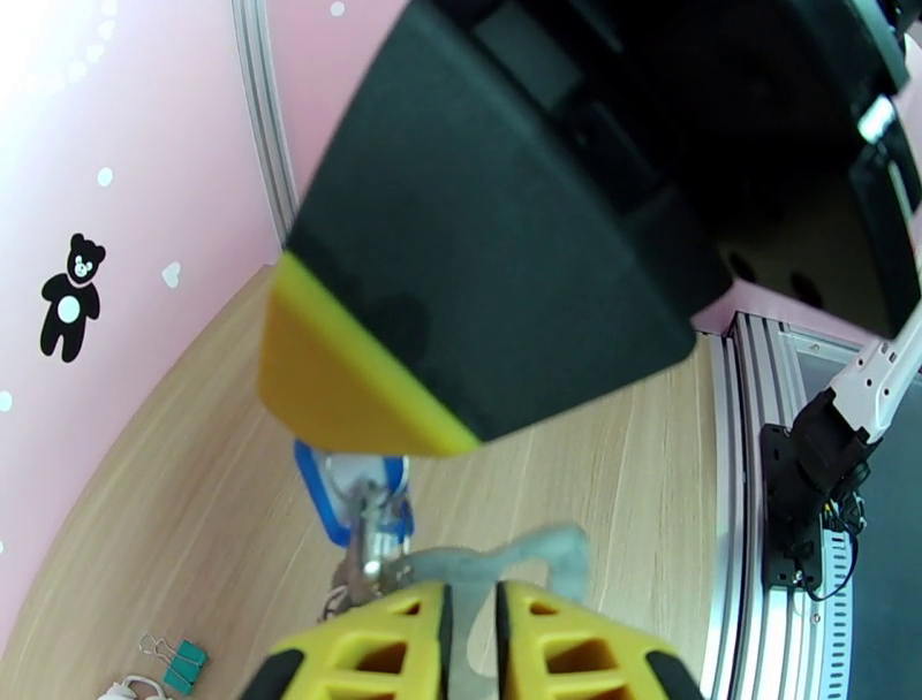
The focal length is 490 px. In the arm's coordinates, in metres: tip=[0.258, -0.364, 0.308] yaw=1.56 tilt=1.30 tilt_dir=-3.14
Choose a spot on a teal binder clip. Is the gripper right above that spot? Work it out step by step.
Teal binder clip: pixel (183, 662)
Going straight down, the gripper lands at: (485, 598)
Offset right in the picture: about -0.266 m
Offset up in the picture: about 0.002 m
Picture right, in the arm's axes = (cos(yaw), sin(yaw)) = (cos(1.56), sin(1.56)) = (0.011, 1.000)
Picture up, in the arm's axes = (-sin(yaw), cos(yaw)) = (-1.000, 0.011)
Move = offset right * picture right + offset up * picture up = -0.266 * (0.011, 1.000) + 0.002 * (-1.000, 0.011) = (-0.005, -0.266) m
Target = tip + move = (0.258, -0.364) + (-0.005, -0.266) = (0.253, -0.630) m
Length of the move = sqrt((-0.005)^2 + (-0.266)^2) = 0.266 m
Lined up (within 0.02 m)? 0.266 >= 0.02, so no
